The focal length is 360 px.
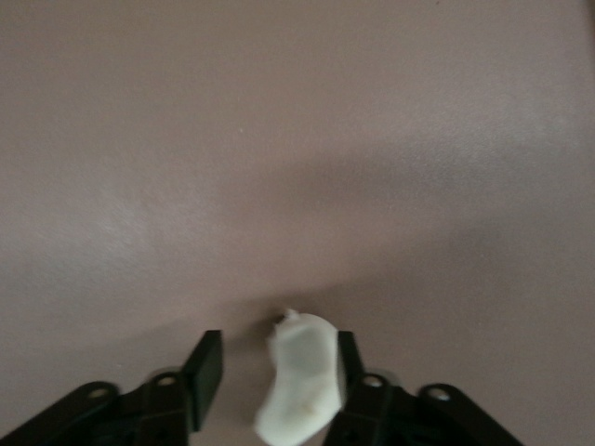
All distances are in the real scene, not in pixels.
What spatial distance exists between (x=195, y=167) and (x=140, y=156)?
30mm

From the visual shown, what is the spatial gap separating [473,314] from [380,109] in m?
0.132

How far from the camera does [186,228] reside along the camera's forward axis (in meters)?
0.198

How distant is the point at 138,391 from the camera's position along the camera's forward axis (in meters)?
0.117

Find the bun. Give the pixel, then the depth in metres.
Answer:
[302, 381], 0.175 metres

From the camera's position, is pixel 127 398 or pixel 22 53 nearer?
pixel 127 398

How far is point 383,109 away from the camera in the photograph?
202mm

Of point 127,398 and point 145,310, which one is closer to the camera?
point 127,398

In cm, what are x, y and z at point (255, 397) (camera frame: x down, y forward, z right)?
(9.8, 20.7, -2.6)

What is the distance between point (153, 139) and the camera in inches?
7.66

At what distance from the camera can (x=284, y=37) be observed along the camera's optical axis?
19.6 cm

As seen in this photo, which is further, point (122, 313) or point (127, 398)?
point (122, 313)

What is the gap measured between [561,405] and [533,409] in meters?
0.018

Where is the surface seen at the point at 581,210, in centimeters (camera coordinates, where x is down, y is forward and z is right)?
(-1.0, 21.3, 16.8)

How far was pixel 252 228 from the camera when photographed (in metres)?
0.201

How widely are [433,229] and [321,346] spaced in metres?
0.093

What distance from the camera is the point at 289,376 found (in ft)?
0.580

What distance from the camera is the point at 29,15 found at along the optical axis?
18.7 centimetres
